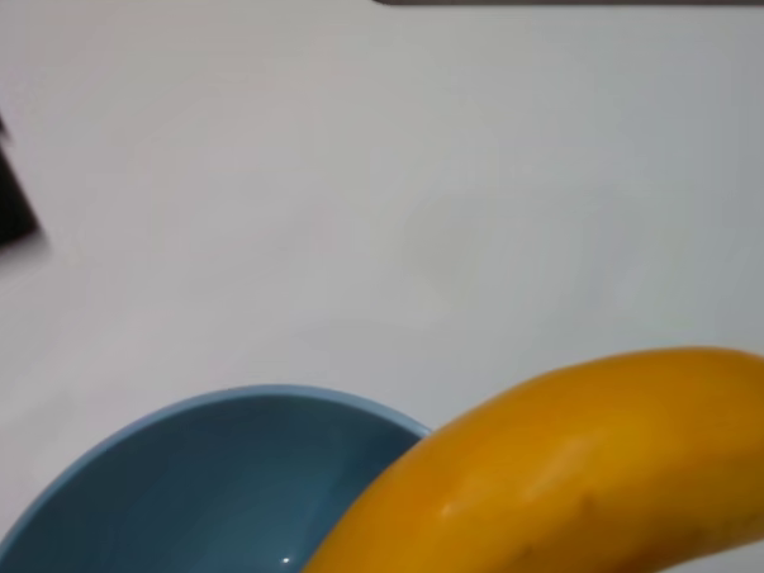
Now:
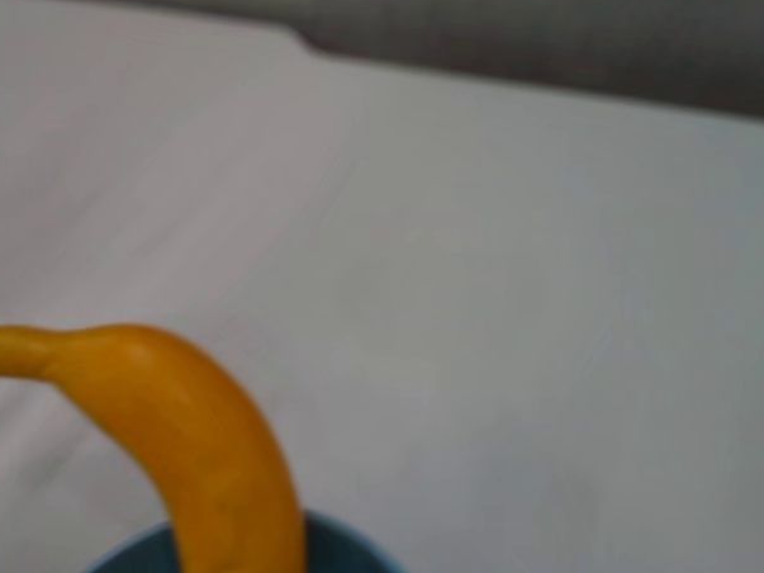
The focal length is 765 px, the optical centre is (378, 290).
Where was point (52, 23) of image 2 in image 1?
[90, 17]
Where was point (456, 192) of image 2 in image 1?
[566, 148]
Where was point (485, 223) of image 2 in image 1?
[607, 182]
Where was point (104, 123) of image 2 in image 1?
[158, 120]
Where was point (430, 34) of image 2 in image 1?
out of view
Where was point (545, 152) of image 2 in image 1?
[667, 87]
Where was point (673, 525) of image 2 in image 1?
out of view
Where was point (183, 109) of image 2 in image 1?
[240, 94]
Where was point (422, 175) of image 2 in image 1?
[522, 134]
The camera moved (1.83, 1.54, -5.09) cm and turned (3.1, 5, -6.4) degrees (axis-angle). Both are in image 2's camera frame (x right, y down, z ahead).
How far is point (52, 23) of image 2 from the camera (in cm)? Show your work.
Match in image 1: (90, 17)
Lens distortion: small
With the camera's turn undone = (90, 17) rotated by (-3.1, -5, 6.4) degrees = (49, 20)
Disparity in x = 49 - 52 = -3 px, too small to triangulate
Estimated depth ~ 55.3 cm
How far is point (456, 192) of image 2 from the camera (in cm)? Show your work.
Match in image 1: (566, 148)
Lens distortion: small
With the camera's turn undone = (566, 148) rotated by (-3.1, -5, 6.4) degrees = (507, 210)
Disparity in x = 507 - 456 = 51 px
Pixels from centre = 507 - 378 = 129 px
Depth = (focal length * move right - pixels from centre * move ahead) / disparity = (765 * 1.83 - 129 * (-5.09)) / 51 = (1399.95 - (-656.61)) / 51 = 2056.56 / 51 = 40.3 cm
